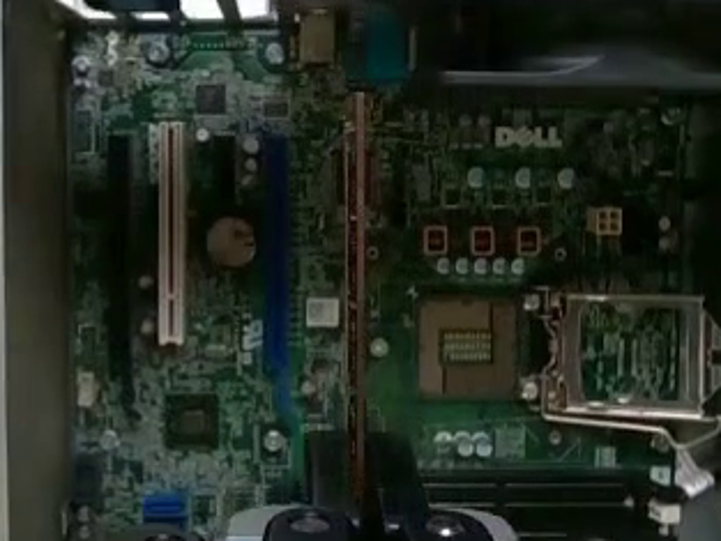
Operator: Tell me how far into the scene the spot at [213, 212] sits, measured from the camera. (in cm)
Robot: ~35.7 cm
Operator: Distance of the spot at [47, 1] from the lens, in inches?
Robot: ~12.1 in
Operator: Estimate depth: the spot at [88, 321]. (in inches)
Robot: ~14.2 in
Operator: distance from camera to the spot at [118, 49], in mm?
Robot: ~349 mm
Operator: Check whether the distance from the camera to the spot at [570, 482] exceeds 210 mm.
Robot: yes
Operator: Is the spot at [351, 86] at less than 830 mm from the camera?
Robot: yes
